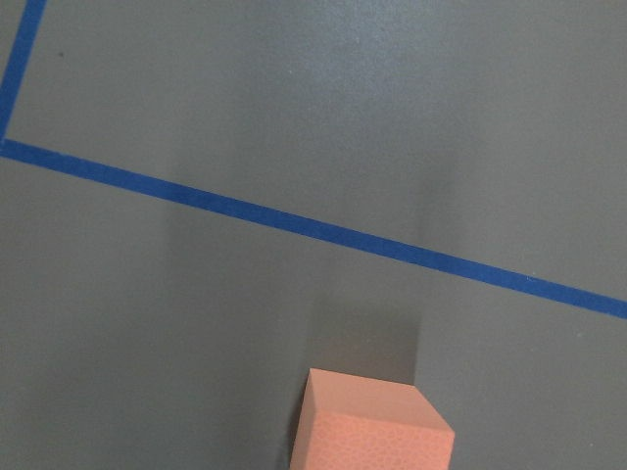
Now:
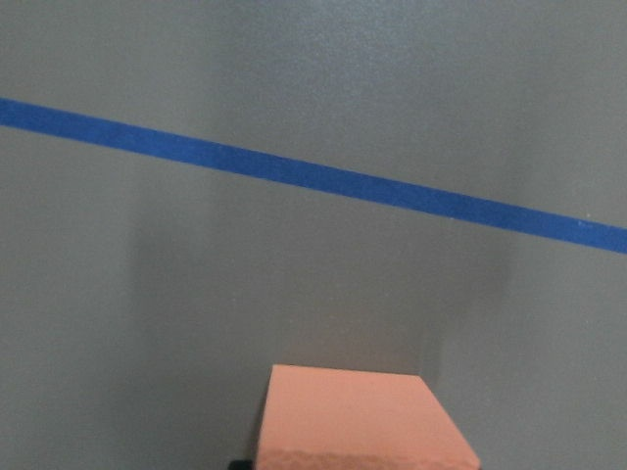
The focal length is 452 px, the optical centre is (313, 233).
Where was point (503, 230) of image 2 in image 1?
[472, 280]
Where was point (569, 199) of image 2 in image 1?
[520, 261]
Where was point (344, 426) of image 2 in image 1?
[360, 406]
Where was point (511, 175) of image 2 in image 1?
[480, 242]
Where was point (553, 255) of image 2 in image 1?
[508, 300]
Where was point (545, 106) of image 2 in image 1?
[504, 195]
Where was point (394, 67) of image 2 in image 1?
[401, 164]
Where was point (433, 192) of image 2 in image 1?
[424, 251]
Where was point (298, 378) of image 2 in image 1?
[324, 378]
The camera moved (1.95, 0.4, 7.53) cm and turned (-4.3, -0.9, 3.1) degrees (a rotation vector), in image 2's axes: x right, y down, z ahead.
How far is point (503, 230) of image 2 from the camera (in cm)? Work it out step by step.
In image 1: (472, 280)
Lens distortion: small
Without the rotation = (472, 280) rotated by (4.3, 0.9, -3.1) degrees = (481, 237)
Disparity in x = 481 − 503 = -22 px
Pixels from centre = 481 − 313 = 168 px
Depth = (focal length × move right − pixels from centre × move ahead) / disparity = (452 × 1.95 − 168 × 7.53) / (-22) = (881.4 − 1265.04) / (-22) = -383.64 / (-22) = 17.4 cm
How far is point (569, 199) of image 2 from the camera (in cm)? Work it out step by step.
In image 1: (520, 261)
Lens distortion: small
Without the rotation = (520, 261) rotated by (4.3, 0.9, -3.1) degrees = (529, 216)
Disparity in x = 529 − 569 = -40 px
Pixels from centre = 529 − 313 = 216 px
Depth = (focal length × move right − pixels from centre × move ahead) / disparity = (452 × 1.95 − 216 × 7.53) / (-40) = (881.4 − 1626.48) / (-40) = -745.08 / (-40) = 18.6 cm
